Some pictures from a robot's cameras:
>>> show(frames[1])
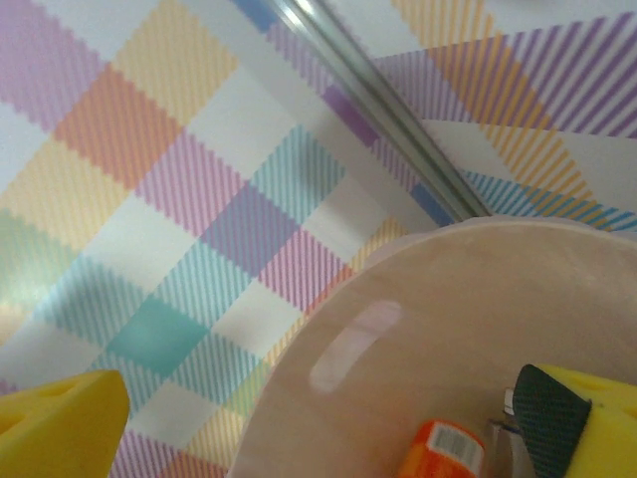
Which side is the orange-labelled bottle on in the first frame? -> right
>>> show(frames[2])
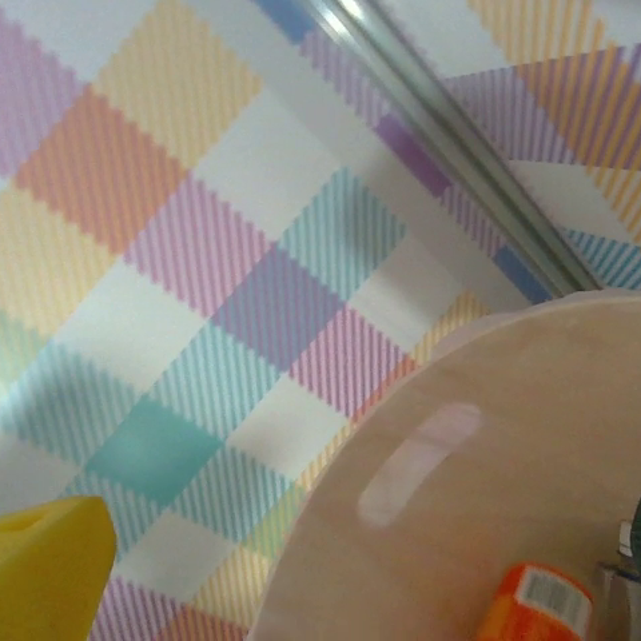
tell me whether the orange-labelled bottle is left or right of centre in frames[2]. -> right
